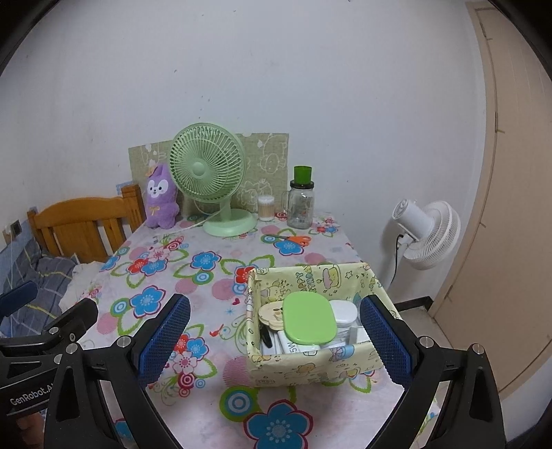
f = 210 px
> Using depth, how far is the green lid seen at [309, 323] from the white floor fan seen at [428, 231]?
65.3 cm
> how far between the green desk fan seen at [207, 173] and point [393, 348]
50.4 cm
> What is the depth value of the green desk fan seen at [207, 173]?
48.1 cm
> What's the front-to-back distance from point [165, 334] to point [365, 219], relative to the camera?
74.9 cm
